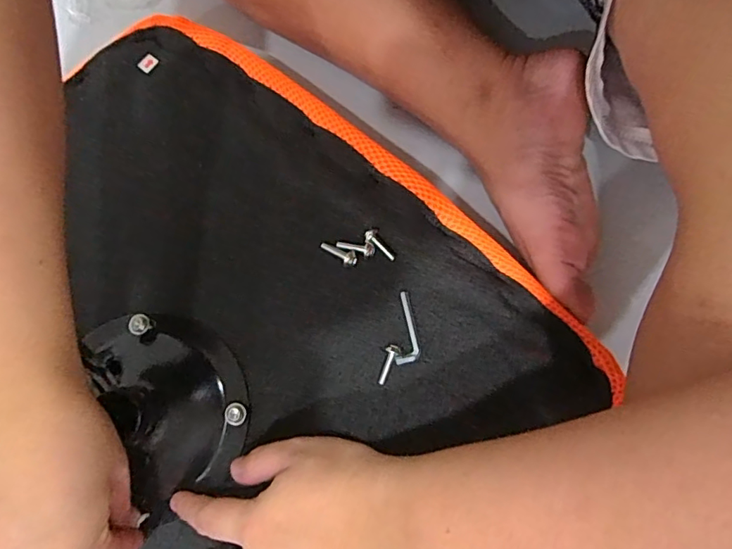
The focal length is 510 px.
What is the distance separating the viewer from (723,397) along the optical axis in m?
0.144

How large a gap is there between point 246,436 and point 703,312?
0.816 ft

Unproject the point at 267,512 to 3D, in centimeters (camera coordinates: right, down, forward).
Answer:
(-4.7, 11.4, 24.3)

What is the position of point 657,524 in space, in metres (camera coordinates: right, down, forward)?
(0.081, 0.069, 0.141)

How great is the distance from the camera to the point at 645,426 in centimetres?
15.6

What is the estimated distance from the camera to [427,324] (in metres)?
0.324

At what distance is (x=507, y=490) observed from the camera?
180mm

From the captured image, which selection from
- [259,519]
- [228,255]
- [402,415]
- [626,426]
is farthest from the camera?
[228,255]

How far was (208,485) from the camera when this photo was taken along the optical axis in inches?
11.83

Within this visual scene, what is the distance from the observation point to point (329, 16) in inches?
14.21

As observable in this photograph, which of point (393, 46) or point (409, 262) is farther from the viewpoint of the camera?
point (393, 46)

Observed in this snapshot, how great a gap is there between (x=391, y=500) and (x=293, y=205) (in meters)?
0.204

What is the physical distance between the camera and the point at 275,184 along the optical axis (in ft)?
1.151

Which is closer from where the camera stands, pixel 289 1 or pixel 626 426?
pixel 626 426

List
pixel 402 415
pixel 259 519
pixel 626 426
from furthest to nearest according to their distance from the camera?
pixel 402 415 > pixel 259 519 > pixel 626 426

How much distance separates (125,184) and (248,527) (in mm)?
238

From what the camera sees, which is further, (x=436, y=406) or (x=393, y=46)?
(x=393, y=46)

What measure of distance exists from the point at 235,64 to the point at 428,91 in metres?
0.143

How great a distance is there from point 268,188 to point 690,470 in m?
0.287

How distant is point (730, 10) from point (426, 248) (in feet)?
0.636

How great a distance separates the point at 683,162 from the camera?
19.9cm

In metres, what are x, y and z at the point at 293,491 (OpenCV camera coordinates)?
(-0.034, 0.103, 0.240)

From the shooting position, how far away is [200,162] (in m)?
0.358
